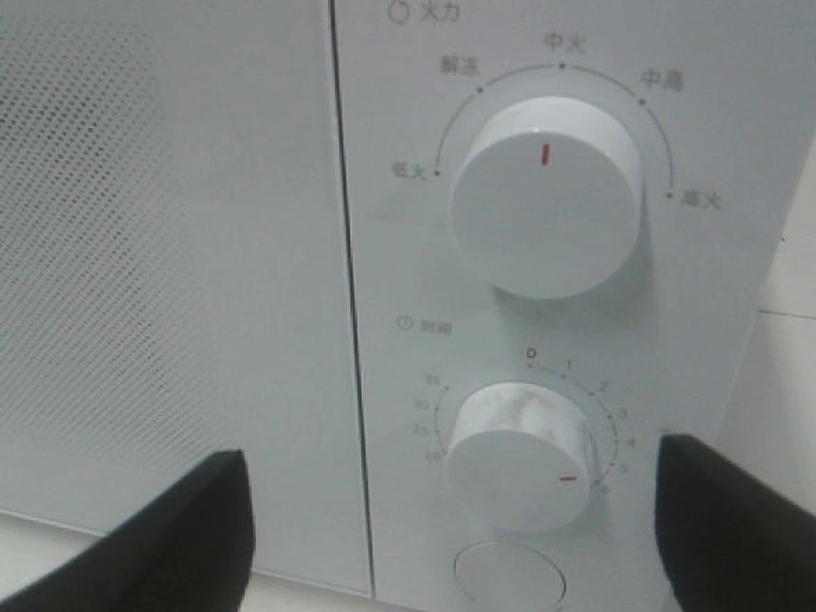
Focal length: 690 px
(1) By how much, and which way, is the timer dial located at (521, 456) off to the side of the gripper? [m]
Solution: My estimate is 0.019 m to the right.
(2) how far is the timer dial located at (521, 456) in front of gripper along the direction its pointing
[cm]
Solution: Still 4.0 cm.
